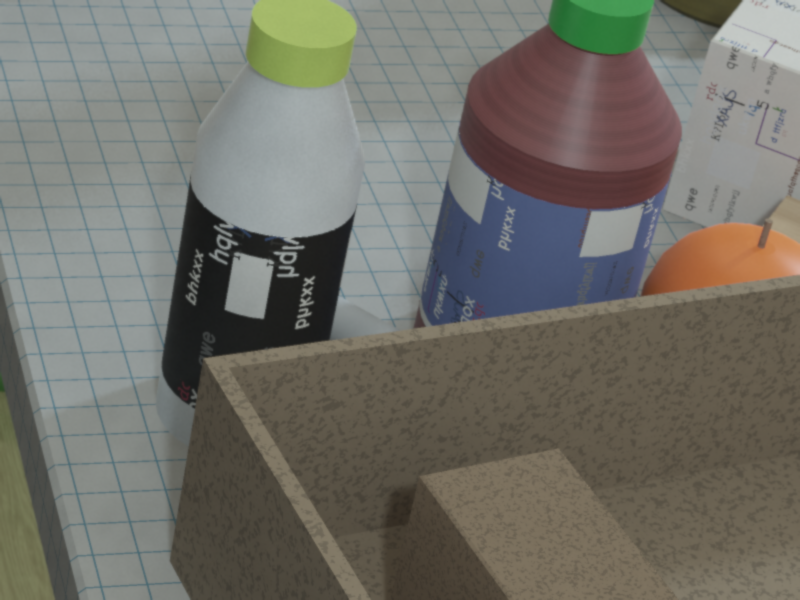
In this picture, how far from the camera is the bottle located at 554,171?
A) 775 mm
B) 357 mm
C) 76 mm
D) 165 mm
A
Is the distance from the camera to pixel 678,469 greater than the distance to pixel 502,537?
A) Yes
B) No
A
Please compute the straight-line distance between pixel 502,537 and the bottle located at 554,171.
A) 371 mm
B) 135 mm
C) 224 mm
B
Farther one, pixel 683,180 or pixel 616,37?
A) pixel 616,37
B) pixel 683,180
B
